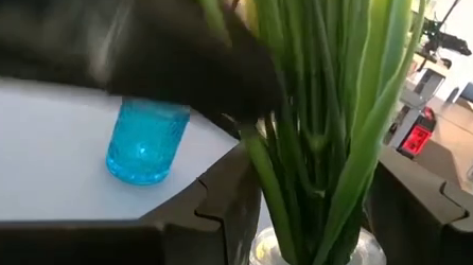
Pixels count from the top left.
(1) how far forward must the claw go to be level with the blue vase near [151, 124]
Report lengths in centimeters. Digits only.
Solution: 18.2
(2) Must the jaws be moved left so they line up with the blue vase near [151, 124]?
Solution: yes
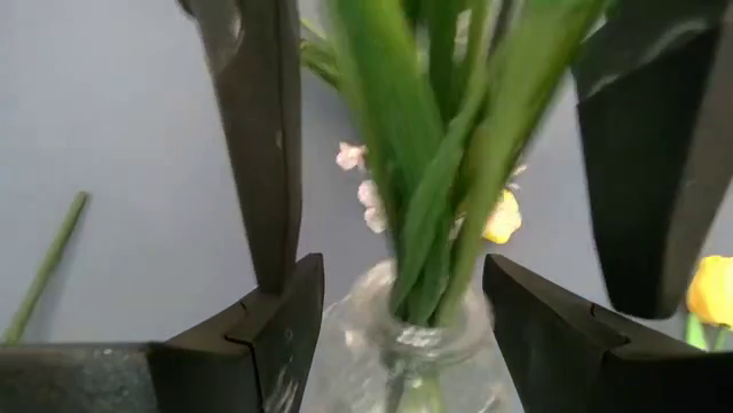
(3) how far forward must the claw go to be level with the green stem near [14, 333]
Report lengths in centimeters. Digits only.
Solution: 6.3
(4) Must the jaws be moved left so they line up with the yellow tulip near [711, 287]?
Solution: no
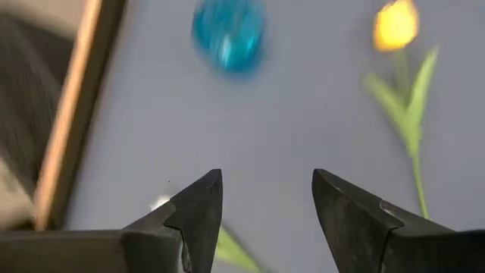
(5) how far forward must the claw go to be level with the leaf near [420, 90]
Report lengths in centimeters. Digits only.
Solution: 18.8
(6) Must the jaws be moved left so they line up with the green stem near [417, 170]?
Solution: no
